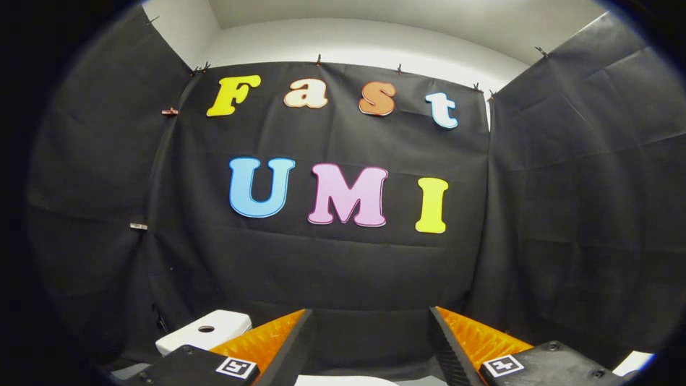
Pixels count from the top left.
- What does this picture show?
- It shows a gripper's two orange and black fingers in front of black curtains decorated with colourful letters.
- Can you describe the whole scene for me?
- A wide-angle view looks into a space enclosed by black fabric, with a pale wall and ceiling above it. Colourful cut-out letters are fixed to the back curtain in two rows. At the bottom are the gripper's orange and black fingers with square black-and-white markers, and a white object with a dark hole sits at the lower left.
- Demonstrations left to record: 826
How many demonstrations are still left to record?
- 826 demonstrations
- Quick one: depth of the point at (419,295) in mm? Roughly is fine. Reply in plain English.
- The image puts the point at (419,295) at a depth of 1032mm.
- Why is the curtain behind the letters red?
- It's black, not red.
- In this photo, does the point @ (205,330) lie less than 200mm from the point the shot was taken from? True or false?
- false
